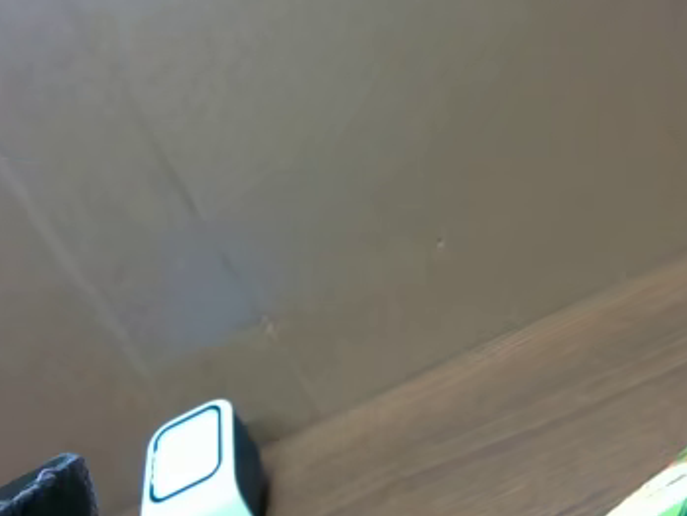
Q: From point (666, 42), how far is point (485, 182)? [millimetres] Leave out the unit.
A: 207
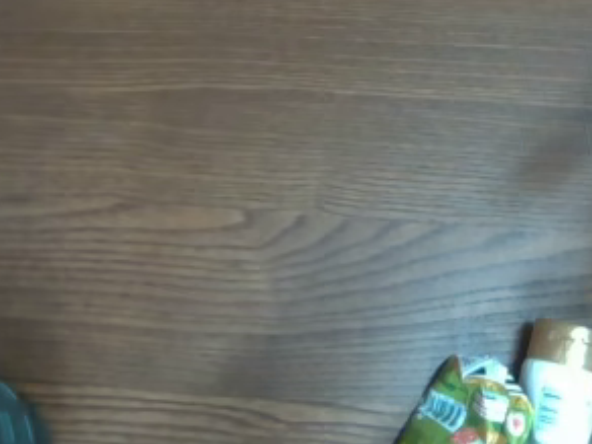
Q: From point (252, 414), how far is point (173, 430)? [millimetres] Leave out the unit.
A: 50
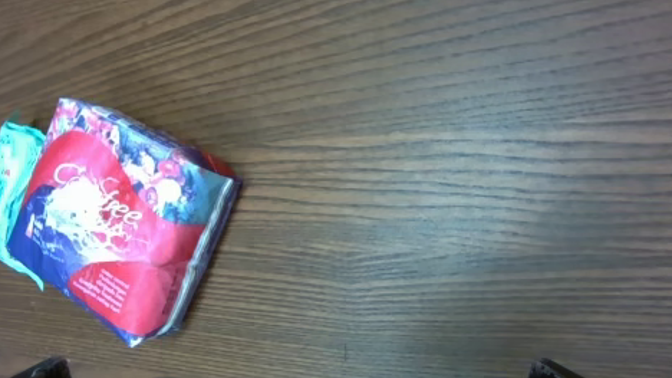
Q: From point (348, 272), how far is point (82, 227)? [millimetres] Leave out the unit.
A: 168
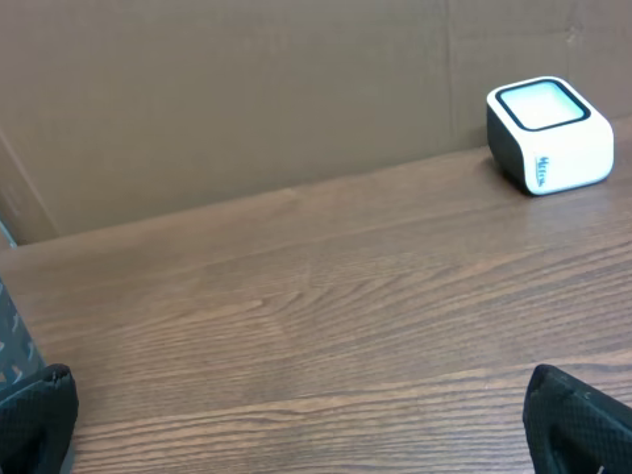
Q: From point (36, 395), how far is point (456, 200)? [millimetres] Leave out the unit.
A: 470
